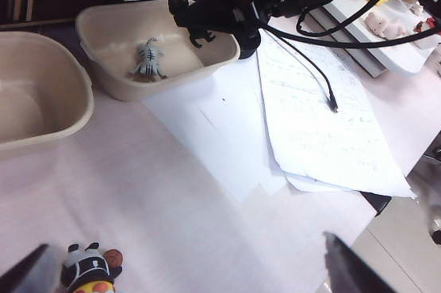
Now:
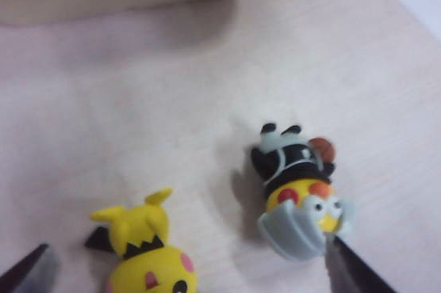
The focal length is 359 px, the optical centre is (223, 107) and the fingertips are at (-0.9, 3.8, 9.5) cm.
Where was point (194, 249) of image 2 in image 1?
out of view
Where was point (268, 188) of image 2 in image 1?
[69, 292]
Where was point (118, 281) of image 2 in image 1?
out of view
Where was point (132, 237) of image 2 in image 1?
out of view
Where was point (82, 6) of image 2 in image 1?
out of view
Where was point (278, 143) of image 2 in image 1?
[79, 258]
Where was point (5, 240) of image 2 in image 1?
out of view
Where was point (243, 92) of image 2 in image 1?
[58, 221]
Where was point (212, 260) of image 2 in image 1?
out of view
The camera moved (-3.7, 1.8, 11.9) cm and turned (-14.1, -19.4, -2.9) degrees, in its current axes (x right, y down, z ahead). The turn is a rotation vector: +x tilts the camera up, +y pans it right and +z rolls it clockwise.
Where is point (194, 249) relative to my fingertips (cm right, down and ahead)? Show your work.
In image 1: out of view, so can't triangulate
Estimated depth ≈ 16.1 cm
Right of the camera = (x - centre x) · depth / focal length = (194 - 223) · 16.1 / 359 = -1.3 cm
Down from the camera = (y - centre y) · depth / focal length = (249 - 107) · 16.1 / 359 = 6.4 cm
Offset = (right, down, depth) - fingertips = (-1.3, 6.4, 16.1) - (-0.9, 3.8, 9.5) = (-0.4, 2.6, 6.6) cm
Between the fingers? no
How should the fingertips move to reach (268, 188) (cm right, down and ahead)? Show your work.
In image 1: (69, 292)
Lens distortion: small
With the camera's turn undone = (69, 292) rotated by (14.1, 19.4, 2.9) degrees = (201, 177)
Shift in x = 201 - 268 = -67 px
Pixels from centre = 201 - 223 = -22 px
Depth = (focal length · move right - pixels from centre · move ahead) / shift = (359 · (-3.7) - (-22) · 11.9) / (-67) = (-1328.3 - (-261.8)) / (-67) = -1066.5 / (-67) = 15.9 cm
Right of the camera = (x - centre x) · depth / focal length = (268 - 223) · 15.9 / 359 = 2.0 cm
Down from the camera = (y - centre y) · depth / focal length = (188 - 107) · 15.9 / 359 = 3.6 cm
Offset = (right, down, depth) - fingertips = (2.0, 3.6, 15.9) - (-0.9, 3.8, 9.5) = (2.9, -0.2, 6.4) cm
Between the fingers? no
